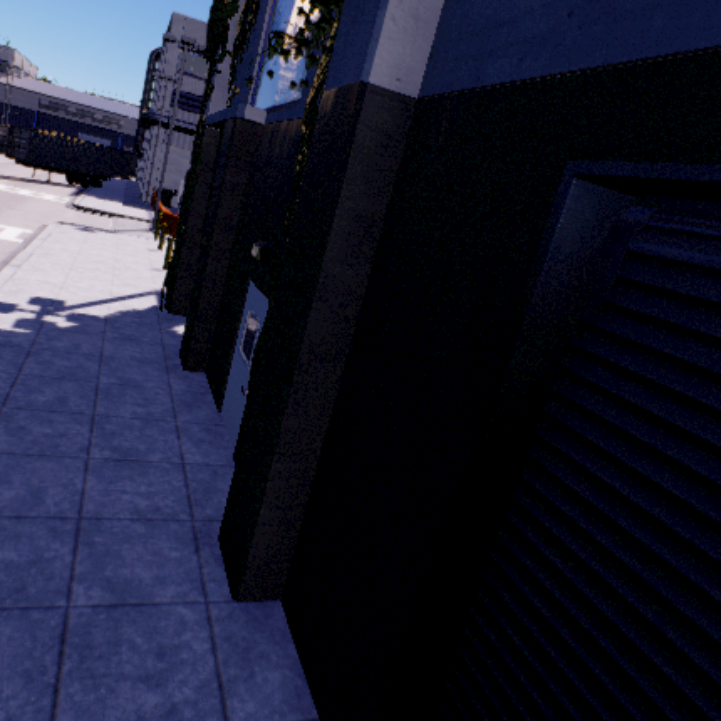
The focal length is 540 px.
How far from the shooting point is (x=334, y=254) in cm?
450

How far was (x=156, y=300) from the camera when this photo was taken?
14743 mm

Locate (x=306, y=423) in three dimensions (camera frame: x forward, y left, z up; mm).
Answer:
(5000, 525, -563)

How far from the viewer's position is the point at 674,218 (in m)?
2.69

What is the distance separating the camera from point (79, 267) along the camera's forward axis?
1595 cm

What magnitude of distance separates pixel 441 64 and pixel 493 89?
817 mm

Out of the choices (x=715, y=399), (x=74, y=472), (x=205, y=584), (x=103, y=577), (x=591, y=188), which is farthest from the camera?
(x=74, y=472)

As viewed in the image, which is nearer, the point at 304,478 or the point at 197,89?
the point at 304,478

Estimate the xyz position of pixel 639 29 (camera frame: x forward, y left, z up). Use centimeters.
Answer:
(253, -129, 155)

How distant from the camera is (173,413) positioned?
8705 mm

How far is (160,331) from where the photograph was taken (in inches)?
487

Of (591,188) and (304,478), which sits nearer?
(591,188)

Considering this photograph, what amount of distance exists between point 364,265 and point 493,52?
6.17 ft

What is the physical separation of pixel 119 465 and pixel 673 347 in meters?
6.47

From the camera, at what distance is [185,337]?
10.8 meters

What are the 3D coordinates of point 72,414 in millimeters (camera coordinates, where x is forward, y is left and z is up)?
(7718, 4325, -808)

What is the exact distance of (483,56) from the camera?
356 cm

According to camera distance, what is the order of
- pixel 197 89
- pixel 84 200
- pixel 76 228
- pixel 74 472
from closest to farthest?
pixel 74 472, pixel 76 228, pixel 84 200, pixel 197 89

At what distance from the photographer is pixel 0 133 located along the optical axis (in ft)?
114

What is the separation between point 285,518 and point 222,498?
1.96m

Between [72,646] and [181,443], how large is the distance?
145 inches

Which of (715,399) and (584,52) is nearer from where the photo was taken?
(715,399)

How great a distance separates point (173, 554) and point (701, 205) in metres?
5.52
